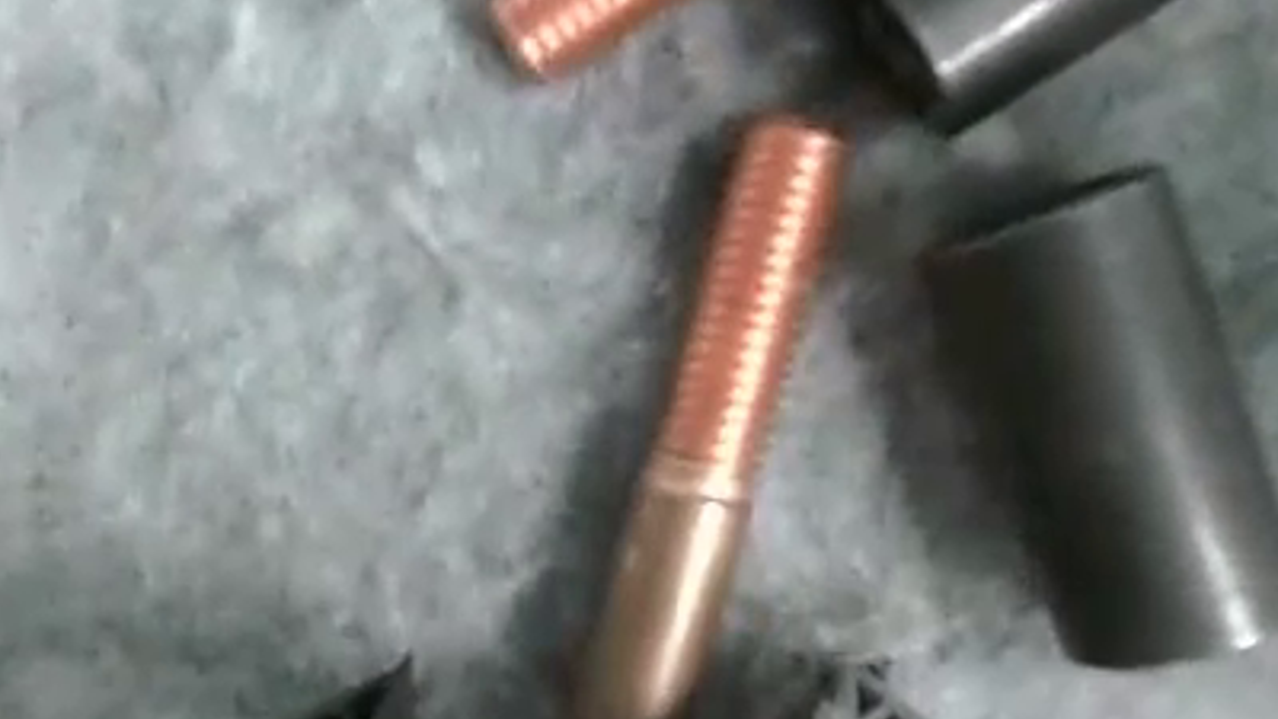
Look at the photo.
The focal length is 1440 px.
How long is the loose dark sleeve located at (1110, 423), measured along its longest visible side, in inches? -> I make the loose dark sleeve located at (1110, 423) about 1.4 in.
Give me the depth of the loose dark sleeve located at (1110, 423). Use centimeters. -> The depth is 10.2 cm.
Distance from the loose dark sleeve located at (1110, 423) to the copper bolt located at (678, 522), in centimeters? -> Around 3.2 cm.
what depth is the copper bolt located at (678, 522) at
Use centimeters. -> Approximately 11.3 cm.
